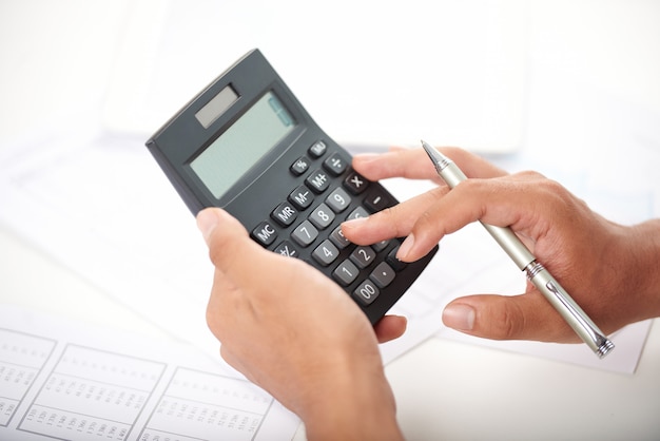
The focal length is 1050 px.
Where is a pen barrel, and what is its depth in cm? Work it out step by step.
Position in the image: (568, 309)
Opposite edges: (528, 265), (607, 352)
Span in pixels = √((607 − 528)² + (352 − 265)²) = 118 px
Physical span ≈ 5.0 cm
Depth = focal length × physical span / span in pixels = 1050 × 5.0 / 118 = 44.5 cm
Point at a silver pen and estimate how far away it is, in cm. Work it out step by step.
Position in the image: (529, 265)
Opposite edges: (422, 142), (605, 353)
Span in pixels = √((605 − 422)² + (353 − 142)²) = 279 px
Physical span ≈ 11.9 cm
Depth = focal length × physical span / span in pixels = 1050 × 11.9 / 279 = 44.8 cm
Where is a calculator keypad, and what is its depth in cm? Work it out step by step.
Position in the image: (324, 222)
Opposite edges: (292, 165), (376, 298)
Span in pixels = √((376 − 292)² + (298 − 165)²) = 157 px
Physical span ≈ 7.2 cm
Depth = focal length × physical span / span in pixels = 1050 × 7.2 / 157 = 48.2 cm
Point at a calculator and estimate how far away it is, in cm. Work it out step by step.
Position in the image: (282, 180)
Opposite edges: (191, 100), (404, 290)
Span in pixels = √((404 − 191)² + (290 − 100)²) = 285 px
Physical span ≈ 13.0 cm
Depth = focal length × physical span / span in pixels = 1050 × 13.0 / 285 = 47.9 cm
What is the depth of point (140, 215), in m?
0.54
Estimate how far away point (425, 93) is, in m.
0.58
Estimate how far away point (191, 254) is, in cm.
52.7
